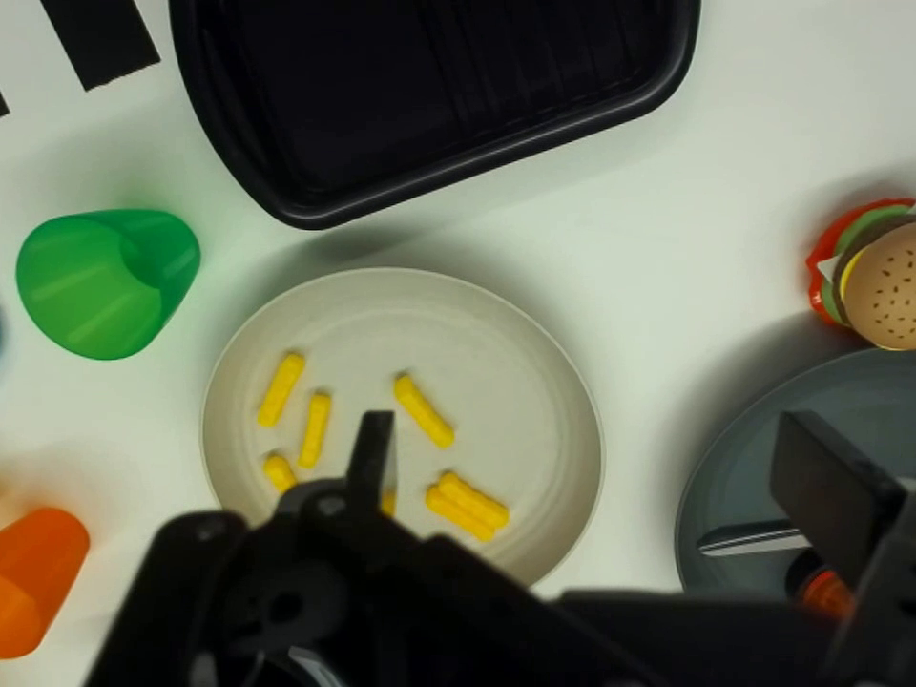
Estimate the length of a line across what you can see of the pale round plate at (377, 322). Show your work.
Physical size ~ 23.9 cm
Edges: (215, 371), (601, 454)
Apparent size = sqrt((601 - 215)**2 + (454 - 371)**2) = 395 px
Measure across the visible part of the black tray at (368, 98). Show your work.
Physical size ~ 22.6 cm
Edges: (197, 114), (641, 114)
Apparent size = 641 - 197 = 444 px
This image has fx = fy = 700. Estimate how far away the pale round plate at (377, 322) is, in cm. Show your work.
Depth = focal length * physical size / apparent size = 700 * 23.9 / 395 = 42.4 cm
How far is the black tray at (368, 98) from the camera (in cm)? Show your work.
Depth = focal length * physical size / apparent size = 700 * 22.6 / 444 = 35.6 cm
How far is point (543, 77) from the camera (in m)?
0.37
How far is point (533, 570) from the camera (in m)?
0.46
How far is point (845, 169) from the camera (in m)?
0.37
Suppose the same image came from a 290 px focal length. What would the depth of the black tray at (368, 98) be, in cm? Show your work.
Depth = focal length * physical size / apparent size = 290 * 22.6 / 444 = 14.8 cm
